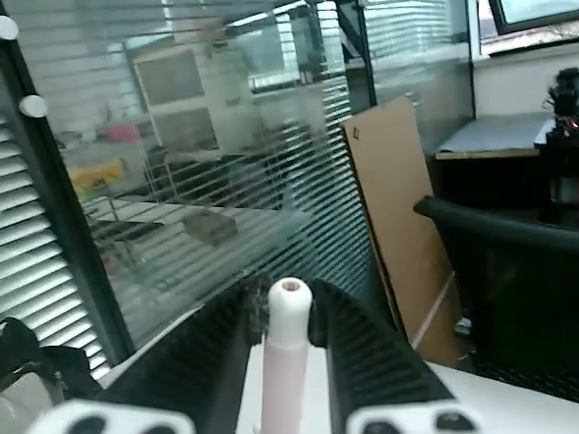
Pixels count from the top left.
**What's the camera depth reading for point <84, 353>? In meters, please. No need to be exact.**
0.57 m

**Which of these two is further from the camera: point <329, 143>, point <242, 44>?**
Point <329, 143>

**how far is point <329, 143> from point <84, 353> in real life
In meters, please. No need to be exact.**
0.85 m

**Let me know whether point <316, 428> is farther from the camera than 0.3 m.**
Yes

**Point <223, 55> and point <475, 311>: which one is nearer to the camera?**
Point <475, 311>

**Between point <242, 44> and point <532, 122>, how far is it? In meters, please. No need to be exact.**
1.37 m

